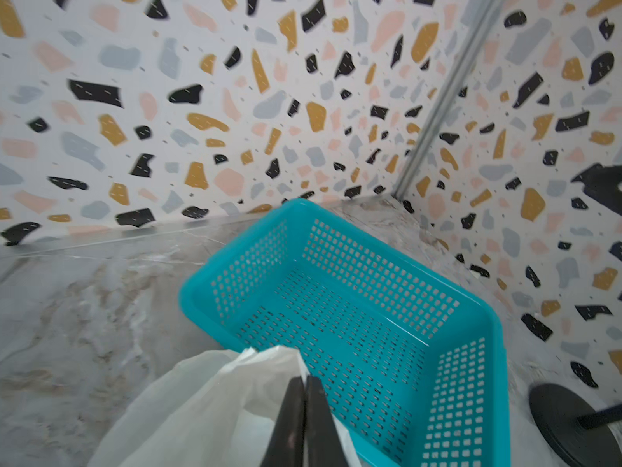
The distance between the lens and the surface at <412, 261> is 16 inches.
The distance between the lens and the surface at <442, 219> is 28 inches.
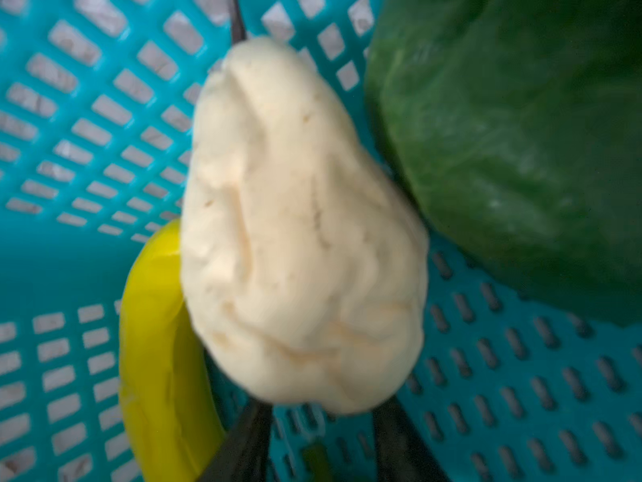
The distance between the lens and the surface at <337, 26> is 3 inches.
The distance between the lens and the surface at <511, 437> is 3 inches.
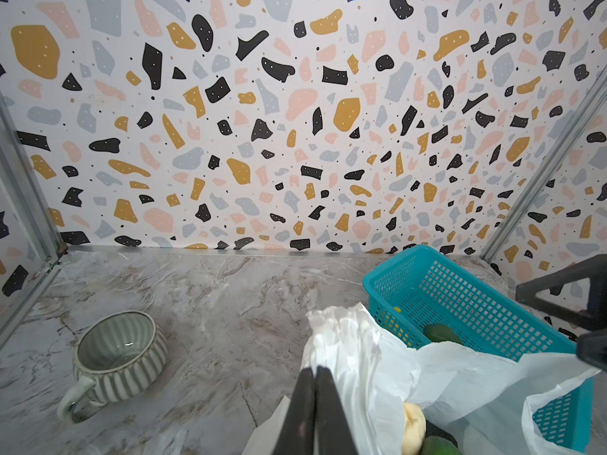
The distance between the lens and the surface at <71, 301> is 18 inches.
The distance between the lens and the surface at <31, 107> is 18 inches.
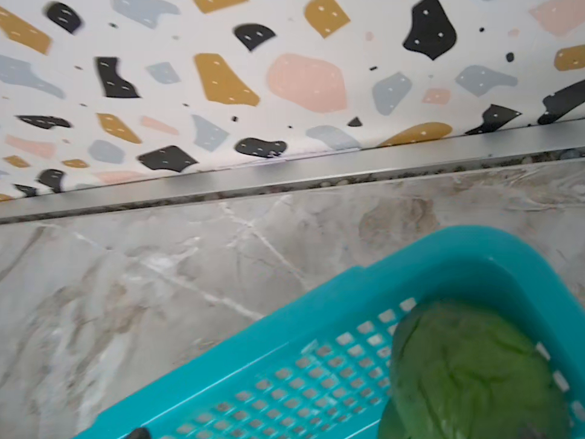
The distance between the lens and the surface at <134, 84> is 13 inches.
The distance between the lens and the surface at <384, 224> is 11 inches.
